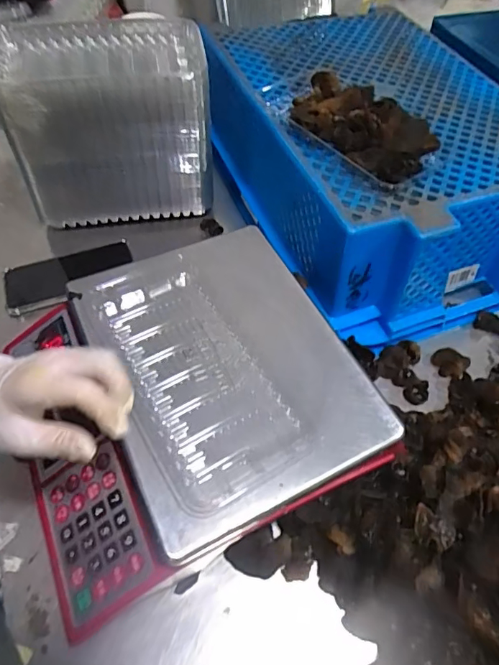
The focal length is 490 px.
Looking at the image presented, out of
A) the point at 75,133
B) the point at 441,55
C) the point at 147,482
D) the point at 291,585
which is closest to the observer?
the point at 147,482

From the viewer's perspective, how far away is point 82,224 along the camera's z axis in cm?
71.4

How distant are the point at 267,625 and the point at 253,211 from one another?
1.697 feet

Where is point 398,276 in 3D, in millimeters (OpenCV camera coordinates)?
(167, -64, 536)

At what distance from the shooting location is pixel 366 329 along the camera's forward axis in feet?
1.933

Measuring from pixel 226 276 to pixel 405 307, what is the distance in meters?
0.219

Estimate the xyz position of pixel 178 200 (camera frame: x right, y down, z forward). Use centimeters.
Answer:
(-10.0, -19.0, 69.8)

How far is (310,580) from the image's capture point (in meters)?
0.457

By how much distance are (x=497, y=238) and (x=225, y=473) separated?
451 mm

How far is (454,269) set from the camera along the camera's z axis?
24.11 inches

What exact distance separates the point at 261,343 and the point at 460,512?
0.232 meters

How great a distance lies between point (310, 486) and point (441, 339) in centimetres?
31.9

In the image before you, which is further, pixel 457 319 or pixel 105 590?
pixel 457 319

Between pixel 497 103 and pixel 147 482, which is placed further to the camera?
pixel 497 103

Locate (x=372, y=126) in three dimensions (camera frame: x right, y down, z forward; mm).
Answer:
(143, -240, 546)

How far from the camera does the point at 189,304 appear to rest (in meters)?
0.501

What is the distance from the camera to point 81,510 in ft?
1.442

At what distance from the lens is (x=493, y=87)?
2.274 ft

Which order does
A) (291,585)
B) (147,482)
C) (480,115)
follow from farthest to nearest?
(480,115)
(291,585)
(147,482)

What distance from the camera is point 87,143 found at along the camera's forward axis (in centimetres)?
60.8

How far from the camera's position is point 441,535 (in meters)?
0.416

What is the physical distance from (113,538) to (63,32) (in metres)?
0.579
